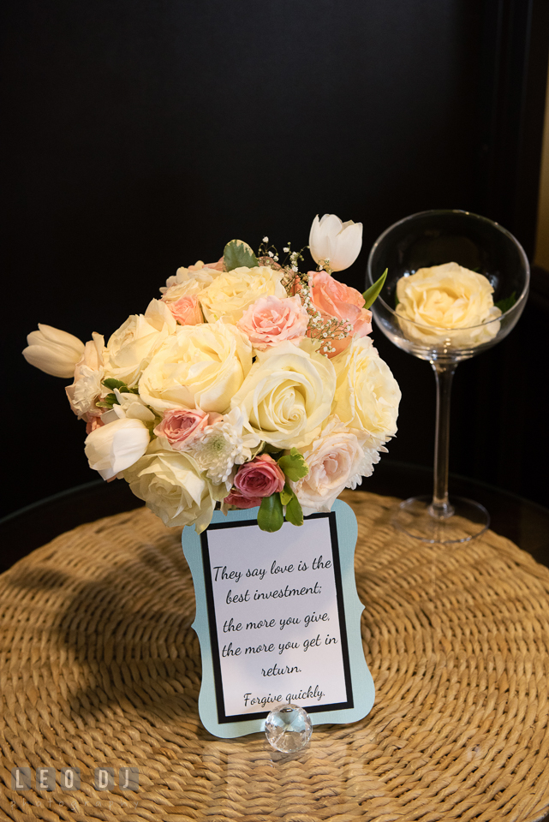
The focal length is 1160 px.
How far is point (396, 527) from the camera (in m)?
1.109
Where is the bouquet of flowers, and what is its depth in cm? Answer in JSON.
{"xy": [236, 386], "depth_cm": 76.4}
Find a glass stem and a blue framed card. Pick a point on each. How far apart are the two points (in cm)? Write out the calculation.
Glass stem: at (441, 440), depth ≈ 111.3 cm
Blue framed card: at (278, 620), depth ≈ 85.7 cm
Offset across the image ≈ 20.2 cm
Depth offset = 111.3 - 85.7 = 25.6 cm
Straight-line distance = sqrt(offset across the image^2 + depth offset^2) = sqrt(20.2^2 + 25.6^2) = 32.6 cm
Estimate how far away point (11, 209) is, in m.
1.276
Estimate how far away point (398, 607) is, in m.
0.977
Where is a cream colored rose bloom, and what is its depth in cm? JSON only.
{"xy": [197, 369], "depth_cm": 75.2}
